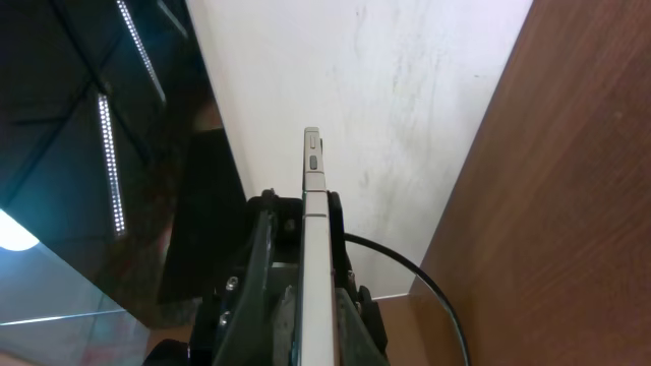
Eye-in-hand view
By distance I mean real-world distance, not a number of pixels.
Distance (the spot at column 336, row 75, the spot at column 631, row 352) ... 41.6 centimetres
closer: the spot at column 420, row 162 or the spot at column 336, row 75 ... the spot at column 336, row 75
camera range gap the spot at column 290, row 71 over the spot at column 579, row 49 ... 9.6 centimetres
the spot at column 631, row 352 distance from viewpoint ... 29.9 centimetres
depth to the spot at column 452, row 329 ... 67.9 centimetres
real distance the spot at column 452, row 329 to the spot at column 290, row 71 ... 60.2 centimetres
